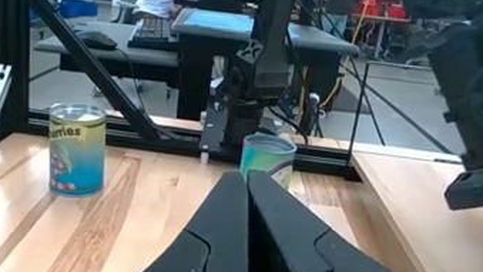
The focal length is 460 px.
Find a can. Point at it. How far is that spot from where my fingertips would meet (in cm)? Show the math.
Where the fingertips would meet: pixel (241, 193), depth: about 10.9 cm
Can: pixel (76, 118), depth: about 54.4 cm
Forward = object depth - fingertip depth = 54.4 - 10.9 = 43.5 cm
Right of the fingertips: about -15.4 cm
Down from the fingertips: about -1.4 cm
Total distance = sqrt(forward^2 + right^2 + down^2) = sqrt(43.5^2 + (-15.4)^2 + (-1.4)^2) = 46.2 cm
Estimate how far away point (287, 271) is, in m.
0.066
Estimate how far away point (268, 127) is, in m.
0.727
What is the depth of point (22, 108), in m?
0.751
